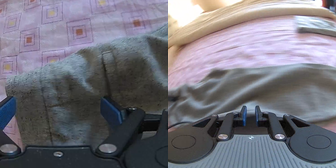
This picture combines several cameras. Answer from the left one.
Of point (32, 41) and point (79, 83), the lower depth value goes to point (79, 83).
For point (148, 80) versus point (15, 67), closer to the camera is point (148, 80).
Between point (138, 99) and point (99, 31), the one closer to the camera is point (138, 99).
